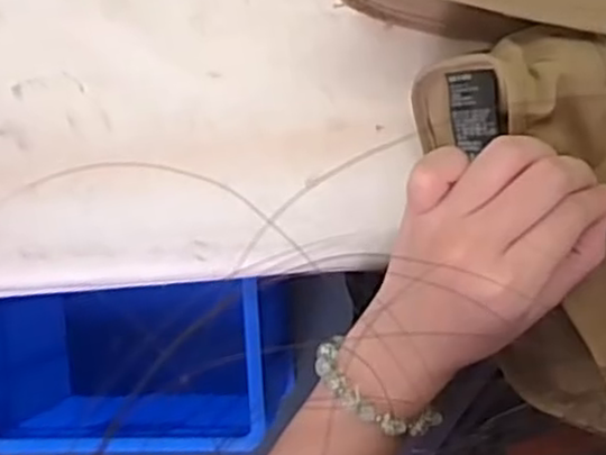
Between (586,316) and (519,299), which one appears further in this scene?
(586,316)

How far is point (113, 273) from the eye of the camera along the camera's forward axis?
0.43 meters

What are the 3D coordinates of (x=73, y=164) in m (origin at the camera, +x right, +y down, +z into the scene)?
(-0.112, -0.030, 0.433)

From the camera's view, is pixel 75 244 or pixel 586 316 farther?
pixel 75 244

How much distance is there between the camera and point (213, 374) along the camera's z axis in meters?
1.13

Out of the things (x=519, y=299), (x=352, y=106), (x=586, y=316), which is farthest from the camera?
(x=352, y=106)

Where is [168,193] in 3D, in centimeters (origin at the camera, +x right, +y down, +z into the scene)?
(-6.4, -1.6, 42.2)

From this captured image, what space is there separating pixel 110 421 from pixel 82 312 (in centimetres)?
15.0

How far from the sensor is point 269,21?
1.338ft

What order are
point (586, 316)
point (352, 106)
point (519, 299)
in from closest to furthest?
point (519, 299) → point (586, 316) → point (352, 106)

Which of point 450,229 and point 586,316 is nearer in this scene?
point 450,229

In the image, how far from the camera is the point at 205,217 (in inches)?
16.45

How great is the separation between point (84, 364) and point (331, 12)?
0.83m

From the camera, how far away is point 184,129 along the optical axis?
41.9 cm

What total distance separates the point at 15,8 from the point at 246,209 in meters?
0.15

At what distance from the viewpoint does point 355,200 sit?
15.70 inches

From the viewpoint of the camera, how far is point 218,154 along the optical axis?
415 mm

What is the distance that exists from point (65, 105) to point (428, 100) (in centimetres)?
18.7

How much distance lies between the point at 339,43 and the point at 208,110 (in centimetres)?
7.5

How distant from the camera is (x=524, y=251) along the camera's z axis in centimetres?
28.9

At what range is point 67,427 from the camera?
1.10 m

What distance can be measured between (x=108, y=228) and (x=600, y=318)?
251 mm

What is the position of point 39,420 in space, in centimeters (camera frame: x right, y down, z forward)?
(-33.5, 25.7, 110.7)
